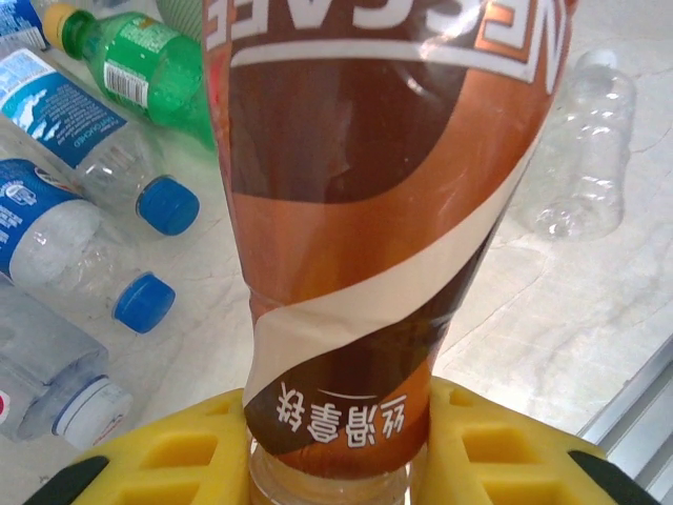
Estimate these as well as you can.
Who's closer to the camera, the spot at pixel (334,175) or the spot at pixel (607,259)? Tell me briefly. -> Looks like the spot at pixel (334,175).
Is it the spot at pixel (70,140) or the spot at pixel (548,157) that's closer to the camera? Tell me briefly. -> The nearer one is the spot at pixel (70,140).
In three-dimensional space, how far apart are the spot at pixel (327,322) and the spot at pixel (548,157), in centimetres? Tell me briefly. -> 34.8 centimetres
What is the true 3D distance from the spot at pixel (607,167) to the spot at pixel (531,438), in centimetres? Tell me briefly. -> Roughly 36.2 centimetres.
Can you tell if the spot at pixel (607,167) is closer to the camera than the spot at pixel (327,322)? Return a boolean. -> false
Quick one: depth of the spot at pixel (531,438), in centimetres? Tell me briefly. -> I'd estimate 6.6 centimetres.
Give me the direct distance from the spot at pixel (334,175) to the spot at pixel (607,259). Use centimetres. Tell me briefly. -> Somewhere around 34.0 centimetres.
